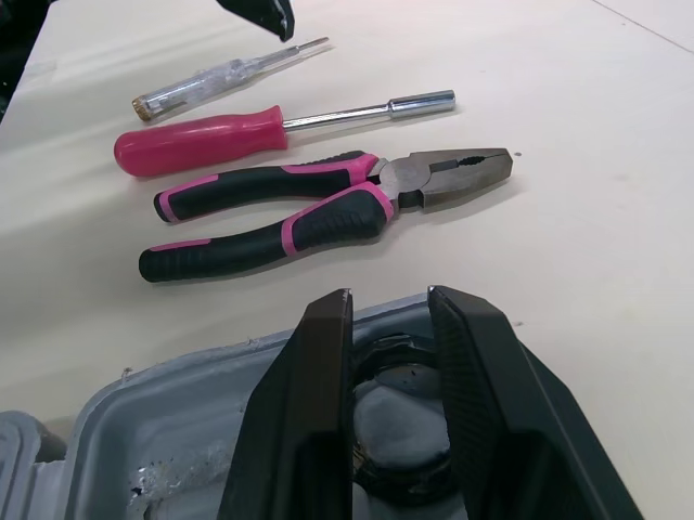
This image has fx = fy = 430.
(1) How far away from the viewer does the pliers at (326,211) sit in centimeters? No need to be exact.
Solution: Approx. 17 centimetres
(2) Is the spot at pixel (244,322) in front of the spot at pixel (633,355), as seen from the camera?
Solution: No
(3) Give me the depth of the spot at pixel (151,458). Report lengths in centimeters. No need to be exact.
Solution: Approx. 13 centimetres
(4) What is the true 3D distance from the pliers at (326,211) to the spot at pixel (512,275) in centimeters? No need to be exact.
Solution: Approx. 7 centimetres
